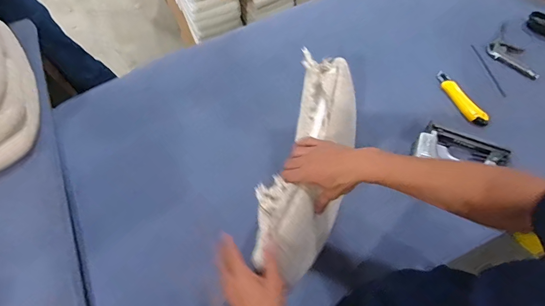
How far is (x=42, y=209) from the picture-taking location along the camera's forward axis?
29.85 inches

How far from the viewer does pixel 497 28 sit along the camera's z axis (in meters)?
0.90

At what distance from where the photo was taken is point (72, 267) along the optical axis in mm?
712

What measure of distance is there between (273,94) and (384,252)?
17.57 inches

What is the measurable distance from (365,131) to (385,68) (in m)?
0.19

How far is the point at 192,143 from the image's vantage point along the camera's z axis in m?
0.85

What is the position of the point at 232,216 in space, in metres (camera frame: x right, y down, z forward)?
(-0.088, 0.139, 0.761)

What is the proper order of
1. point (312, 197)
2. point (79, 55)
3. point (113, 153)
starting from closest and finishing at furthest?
point (312, 197)
point (113, 153)
point (79, 55)

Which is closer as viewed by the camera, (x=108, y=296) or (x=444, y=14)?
(x=108, y=296)

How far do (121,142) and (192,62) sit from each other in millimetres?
287

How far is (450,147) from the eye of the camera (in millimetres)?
771

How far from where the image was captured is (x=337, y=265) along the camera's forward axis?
69.6 cm

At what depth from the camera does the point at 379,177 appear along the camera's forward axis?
0.49 meters

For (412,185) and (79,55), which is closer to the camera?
(412,185)

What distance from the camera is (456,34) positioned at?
2.915 feet

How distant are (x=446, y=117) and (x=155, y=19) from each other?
70.60 inches

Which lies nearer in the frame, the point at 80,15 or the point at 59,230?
the point at 59,230

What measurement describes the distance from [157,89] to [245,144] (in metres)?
0.29

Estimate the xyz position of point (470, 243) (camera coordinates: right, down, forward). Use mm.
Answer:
(395, 181, 693)

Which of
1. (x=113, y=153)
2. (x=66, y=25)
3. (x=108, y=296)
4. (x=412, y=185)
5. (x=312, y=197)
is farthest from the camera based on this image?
(x=66, y=25)

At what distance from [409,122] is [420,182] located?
0.38 meters

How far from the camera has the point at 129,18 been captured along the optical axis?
2019 millimetres

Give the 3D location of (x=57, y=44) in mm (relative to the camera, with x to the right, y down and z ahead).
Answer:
(-683, -344, 1101)
